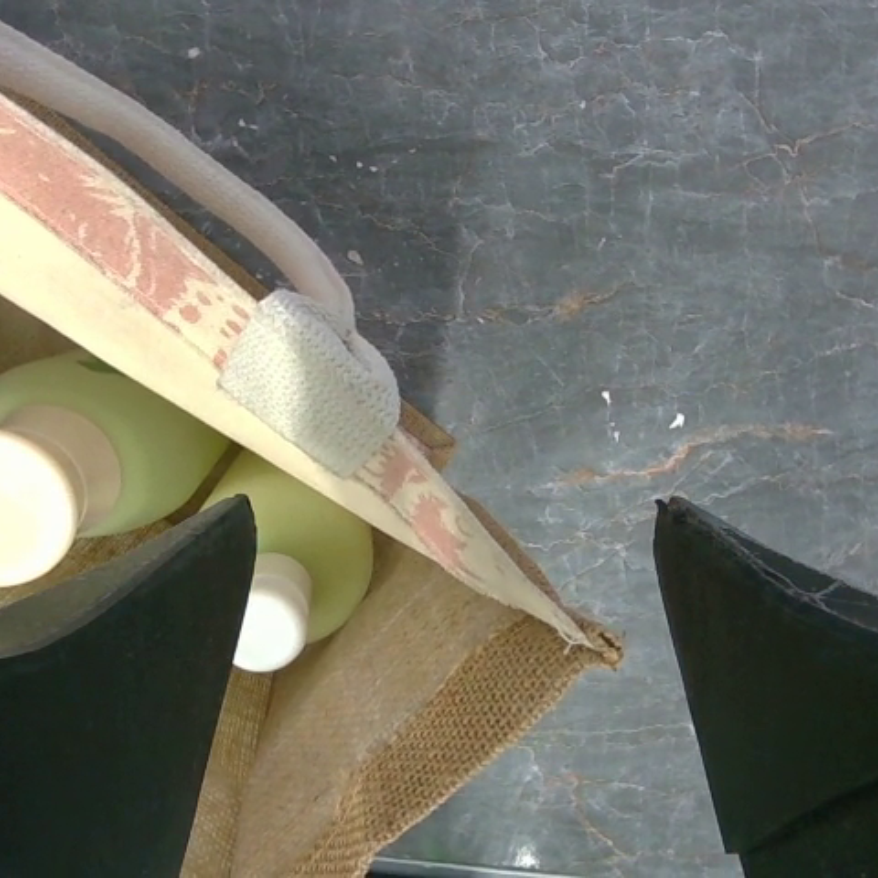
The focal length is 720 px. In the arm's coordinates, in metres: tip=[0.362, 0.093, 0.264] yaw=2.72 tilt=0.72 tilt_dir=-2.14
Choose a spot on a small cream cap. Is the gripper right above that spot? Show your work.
Small cream cap: at (271, 641)
Spot straight below the gripper: (444, 504)
Error right in the image ≈ -0.049 m
Error up in the image ≈ -0.066 m
Image right, in the arm's axes = (cos(yaw), sin(yaw)) = (cos(2.72), sin(2.72)) = (-0.912, 0.409)
Image up, in the arm's axes = (-sin(yaw), cos(yaw)) = (-0.409, -0.912)
Move = error right · image right + error up · image up = -0.049 · (-0.912, 0.409) + (-0.066) · (-0.409, -0.912) = (0.072, 0.040) m
New position = tip + move = (0.362, 0.093) + (0.072, 0.040) = (0.434, 0.133) m
Length of the move = √(0.072² + 0.040²) = 0.082 m
Lined up (within 0.02 m)? 0.082 ≥ 0.02, so no
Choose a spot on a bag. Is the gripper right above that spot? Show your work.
Bag: at (24, 251)
Spot straight below the gripper: (444, 504)
Error right in the image ≈ -0.101 m
Error up in the image ≈ 0.058 m
Image right, in the arm's axes = (cos(yaw), sin(yaw)) = (cos(2.72), sin(2.72)) = (-0.912, 0.409)
Image up, in the arm's axes = (-sin(yaw), cos(yaw)) = (-0.409, -0.912)
Move = error right · image right + error up · image up = -0.101 · (-0.912, 0.409) + 0.058 · (-0.409, -0.912) = (0.068, -0.094) m
New position = tip + move = (0.362, 0.093) + (0.068, -0.094) = (0.430, -0.001) m
Length of the move = √(0.068² + (-0.094)²) = 0.116 m
Lined up (within 0.02 m)? 0.116 ≥ 0.02, so no
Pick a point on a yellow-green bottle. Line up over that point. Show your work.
Yellow-green bottle: at (311, 571)
Spot straight below the gripper: (444, 504)
Error right in the image ≈ -0.039 m
Error up in the image ≈ -0.058 m
Image right, in the arm's axes = (cos(yaw), sin(yaw)) = (cos(2.72), sin(2.72)) = (-0.912, 0.409)
Image up, in the arm's axes = (-sin(yaw), cos(yaw)) = (-0.409, -0.912)
Move = error right · image right + error up · image up = -0.039 · (-0.912, 0.409) + (-0.058) · (-0.409, -0.912) = (0.059, 0.037) m
New position = tip + move = (0.362, 0.093) + (0.059, 0.037) = (0.421, 0.130) m
Length of the move = √(0.059² + 0.037²) = 0.070 m
Lined up before the move (within 0.02 m)? 0.070 ≥ 0.02, so no
